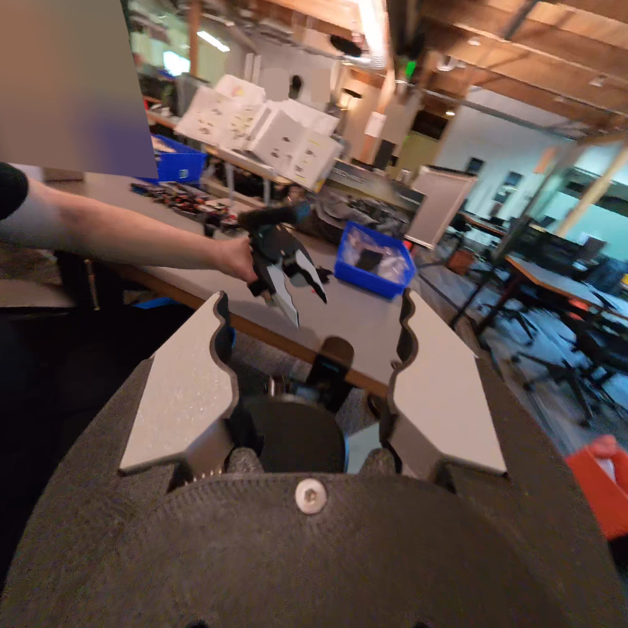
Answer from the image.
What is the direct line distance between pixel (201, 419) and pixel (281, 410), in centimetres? Straight line: 20.9 centimetres.
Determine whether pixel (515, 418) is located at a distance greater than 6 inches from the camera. No.
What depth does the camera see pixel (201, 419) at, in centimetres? Maybe 6.7 centimetres.
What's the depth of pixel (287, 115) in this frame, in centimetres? I'd say 84.6 centimetres.
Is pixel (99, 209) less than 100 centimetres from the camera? Yes.
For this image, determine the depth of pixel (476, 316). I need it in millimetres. Maybe 2987 millimetres.
